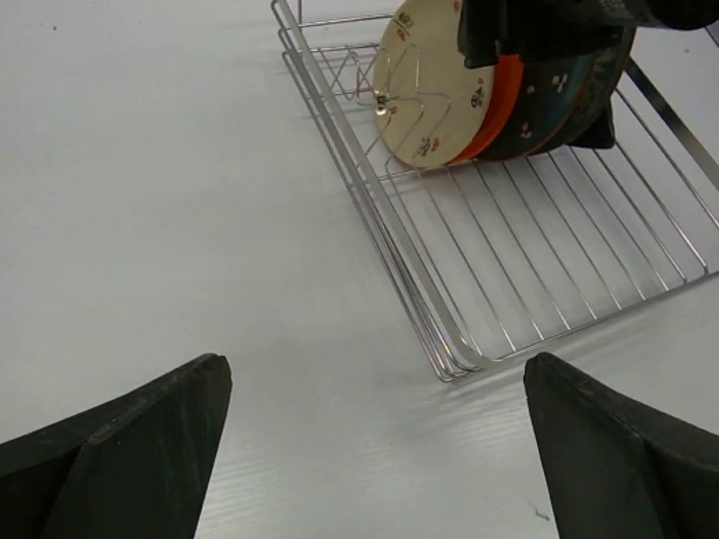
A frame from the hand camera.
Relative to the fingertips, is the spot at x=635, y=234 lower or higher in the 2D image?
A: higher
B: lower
A: higher
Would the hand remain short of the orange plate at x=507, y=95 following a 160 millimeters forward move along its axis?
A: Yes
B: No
A: Yes
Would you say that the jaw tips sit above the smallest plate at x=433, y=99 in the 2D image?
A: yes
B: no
B: no
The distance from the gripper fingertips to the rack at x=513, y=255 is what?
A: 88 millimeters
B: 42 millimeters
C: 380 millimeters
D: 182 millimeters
C: 380 millimeters
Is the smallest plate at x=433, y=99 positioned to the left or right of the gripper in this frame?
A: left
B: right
B: right
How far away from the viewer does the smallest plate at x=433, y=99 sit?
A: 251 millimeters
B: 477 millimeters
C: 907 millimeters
B: 477 millimeters
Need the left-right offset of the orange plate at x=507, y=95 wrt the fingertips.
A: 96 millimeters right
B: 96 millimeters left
A: 96 millimeters right
